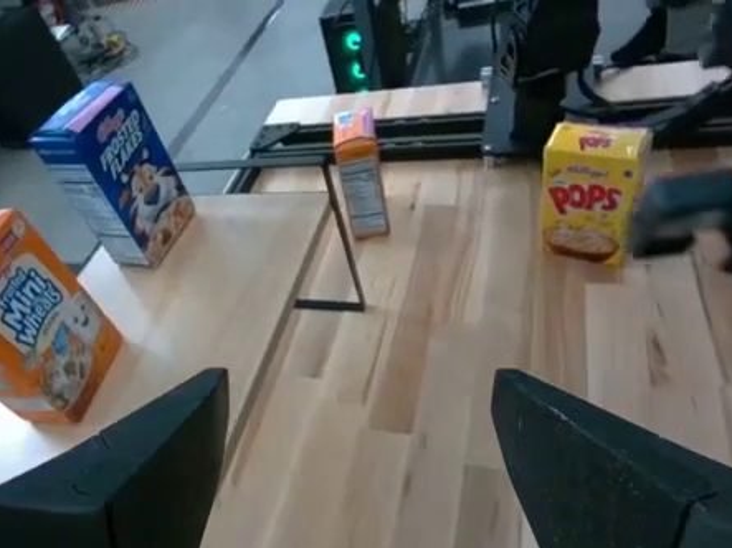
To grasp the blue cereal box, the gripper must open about 8 cm.
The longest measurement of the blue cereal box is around 13 cm.
